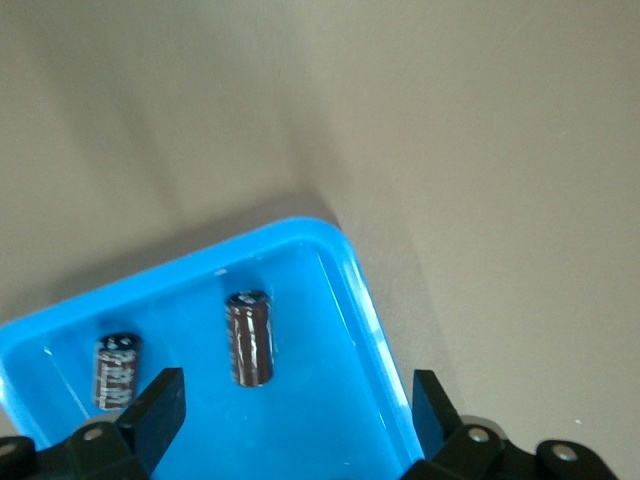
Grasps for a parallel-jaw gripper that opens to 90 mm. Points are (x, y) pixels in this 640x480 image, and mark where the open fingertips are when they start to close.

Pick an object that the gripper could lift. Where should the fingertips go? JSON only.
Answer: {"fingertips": [[91, 366], [159, 370]]}

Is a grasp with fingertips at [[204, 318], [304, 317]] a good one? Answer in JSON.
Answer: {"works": true}

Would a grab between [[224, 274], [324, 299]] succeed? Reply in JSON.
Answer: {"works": false, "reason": "slips"}

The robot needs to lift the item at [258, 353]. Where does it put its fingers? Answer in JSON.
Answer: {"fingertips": [[220, 330], [290, 326]]}

